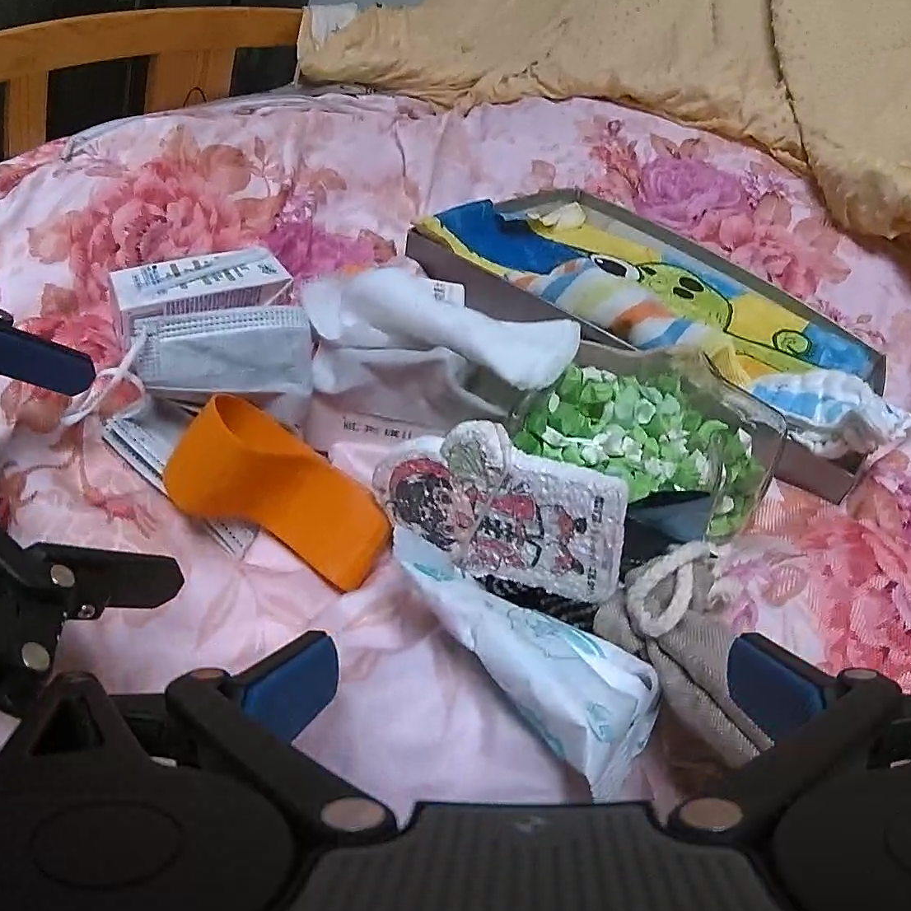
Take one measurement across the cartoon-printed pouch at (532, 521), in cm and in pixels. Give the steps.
Actual span ~ 9.2 cm
Edges: (389, 458), (621, 561)
Apparent span = sqrt((621 - 389)**2 + (561 - 458)**2) = 254 px
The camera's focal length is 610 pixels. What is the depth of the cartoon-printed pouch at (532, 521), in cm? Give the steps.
Distance = focal length * actual span / apparent span = 610 * 9.2 / 254 = 22.1 cm
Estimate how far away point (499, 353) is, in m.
0.259
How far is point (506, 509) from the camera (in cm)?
21.1
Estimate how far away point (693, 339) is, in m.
0.370
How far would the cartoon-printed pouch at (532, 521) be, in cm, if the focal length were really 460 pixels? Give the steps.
Distance = focal length * actual span / apparent span = 460 * 9.2 / 254 = 16.7 cm
